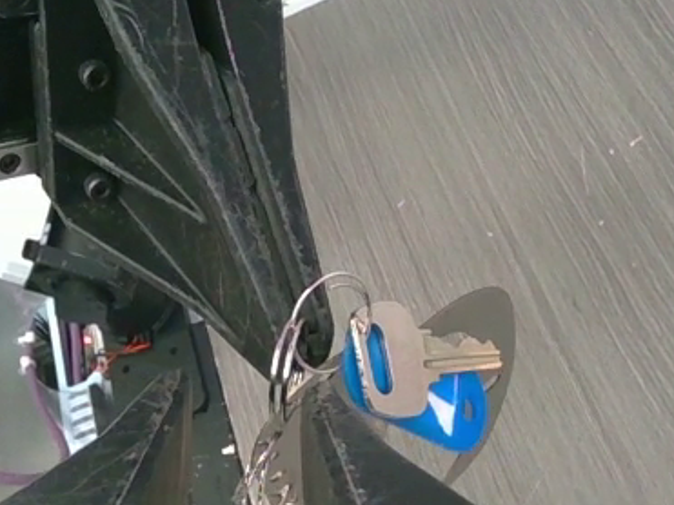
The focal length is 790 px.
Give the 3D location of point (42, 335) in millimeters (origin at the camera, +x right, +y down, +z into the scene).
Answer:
(-238, 67, 613)

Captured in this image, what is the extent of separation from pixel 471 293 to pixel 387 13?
0.867 feet

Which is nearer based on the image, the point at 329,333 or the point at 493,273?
the point at 329,333

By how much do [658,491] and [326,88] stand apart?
386 millimetres

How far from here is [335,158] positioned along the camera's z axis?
625mm

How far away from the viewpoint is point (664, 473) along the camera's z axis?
0.475m

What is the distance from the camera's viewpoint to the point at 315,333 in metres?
0.161

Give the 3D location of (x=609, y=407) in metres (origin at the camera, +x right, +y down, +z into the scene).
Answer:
(0.167, 0.096, 0.498)

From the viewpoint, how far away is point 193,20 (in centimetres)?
16.8

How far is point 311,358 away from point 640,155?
466 mm

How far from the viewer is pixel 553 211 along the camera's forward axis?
0.564m

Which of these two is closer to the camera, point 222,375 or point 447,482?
point 447,482

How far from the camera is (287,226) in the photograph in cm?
16.3

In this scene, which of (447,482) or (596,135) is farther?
(596,135)

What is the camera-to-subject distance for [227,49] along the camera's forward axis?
16.4cm

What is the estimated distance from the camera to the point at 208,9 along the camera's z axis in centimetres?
16.5

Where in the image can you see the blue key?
(451,416)

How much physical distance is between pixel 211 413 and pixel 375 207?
19.4 cm
